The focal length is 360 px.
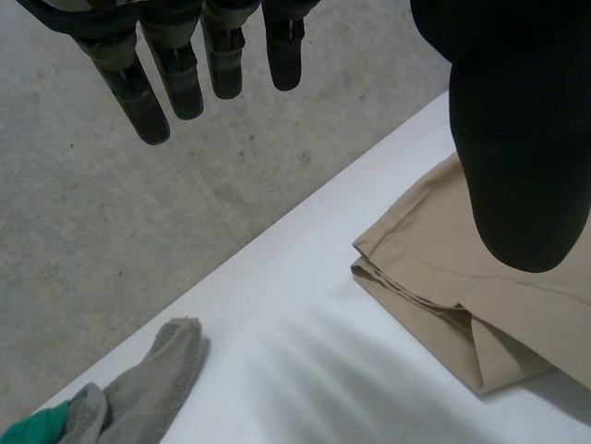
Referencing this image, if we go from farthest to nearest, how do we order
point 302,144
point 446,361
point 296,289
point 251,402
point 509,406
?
point 302,144
point 296,289
point 251,402
point 446,361
point 509,406

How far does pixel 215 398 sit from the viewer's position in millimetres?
334

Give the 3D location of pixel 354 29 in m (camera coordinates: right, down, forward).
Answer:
(0.127, -0.432, 0.794)

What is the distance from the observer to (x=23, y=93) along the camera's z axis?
1.832 feet

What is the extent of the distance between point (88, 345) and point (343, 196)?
511 mm

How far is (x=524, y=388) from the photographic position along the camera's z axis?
0.196 m

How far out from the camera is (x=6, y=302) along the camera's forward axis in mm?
569

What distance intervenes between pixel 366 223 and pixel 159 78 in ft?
1.473

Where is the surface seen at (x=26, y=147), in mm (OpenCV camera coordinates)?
(-425, -122, 565)

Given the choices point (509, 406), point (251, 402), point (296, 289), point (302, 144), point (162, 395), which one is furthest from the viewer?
point (302, 144)

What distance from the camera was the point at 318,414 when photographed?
25.6cm

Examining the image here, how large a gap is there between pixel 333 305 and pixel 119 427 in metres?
0.231

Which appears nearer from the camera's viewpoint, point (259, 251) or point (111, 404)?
point (111, 404)

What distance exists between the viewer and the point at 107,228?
0.622 meters

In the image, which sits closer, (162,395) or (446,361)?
(446,361)

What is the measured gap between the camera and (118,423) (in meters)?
0.342

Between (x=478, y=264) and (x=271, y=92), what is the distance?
0.562 meters

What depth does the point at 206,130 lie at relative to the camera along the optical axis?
0.679m

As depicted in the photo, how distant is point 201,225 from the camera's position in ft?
2.259

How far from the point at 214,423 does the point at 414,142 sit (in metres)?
0.565

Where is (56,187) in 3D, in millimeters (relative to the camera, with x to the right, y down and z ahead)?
(-391, -62, 586)

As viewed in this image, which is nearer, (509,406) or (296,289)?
(509,406)

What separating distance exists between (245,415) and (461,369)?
0.173 m
